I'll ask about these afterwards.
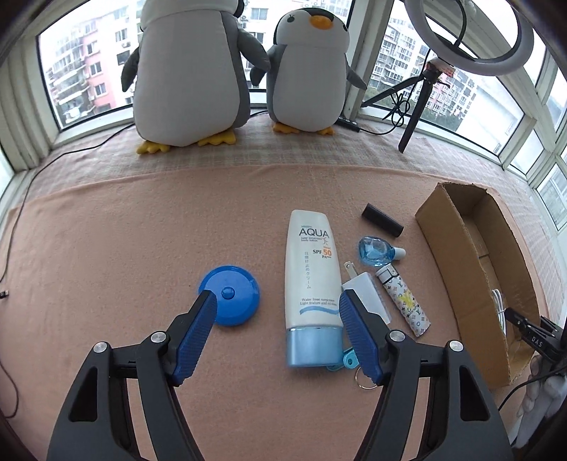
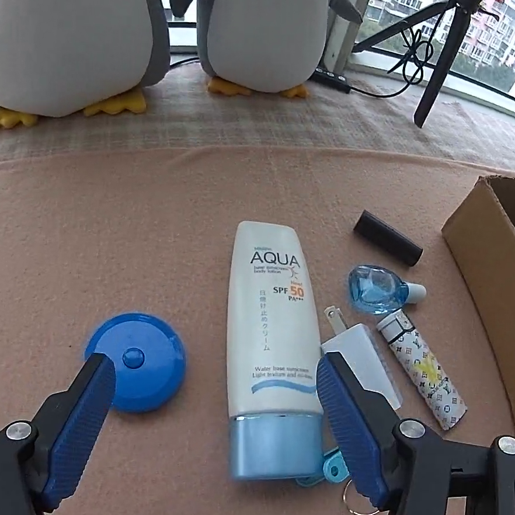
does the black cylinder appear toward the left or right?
right
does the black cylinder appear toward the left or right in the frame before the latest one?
right
